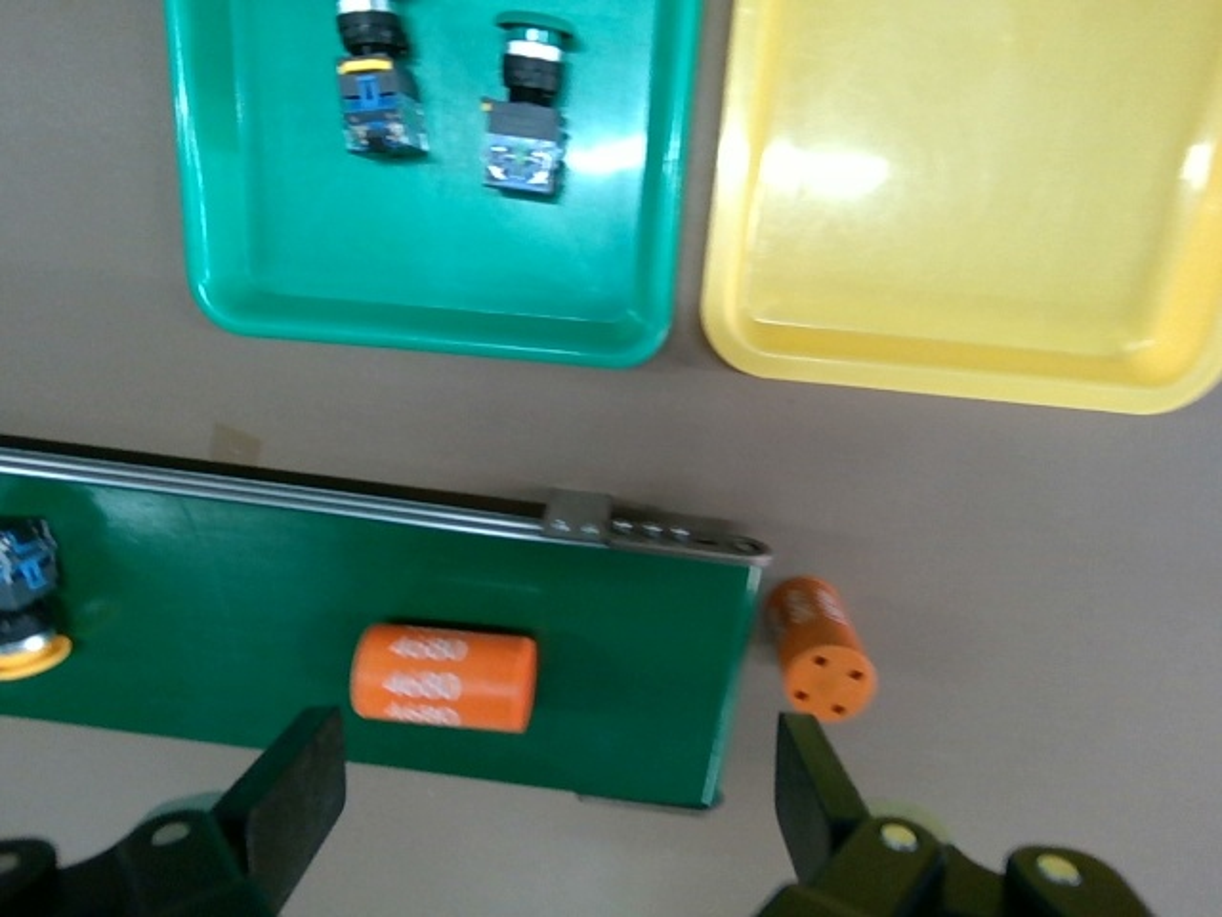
### If someone blew on the yellow tray at (969, 199) from the side facing away from the middle of the photo, which way would it drift in the image, right or left?
Left

### If this photo were mirrored side-to-side, on which side of centre would the yellow tray at (969, 199) be: right or left?
Left

